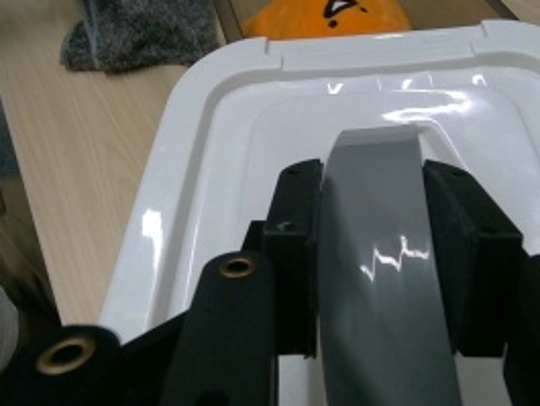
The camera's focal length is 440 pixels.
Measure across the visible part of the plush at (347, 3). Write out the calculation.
Physical size: about 10.3 cm
Edge pixels: (262, 9), (396, 0)
Apparent size = sqrt((396 - 262)^2 + (9 - 0)^2) = 134 px
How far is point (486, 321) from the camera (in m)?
0.074
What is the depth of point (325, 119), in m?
0.165
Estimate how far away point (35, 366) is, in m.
0.056
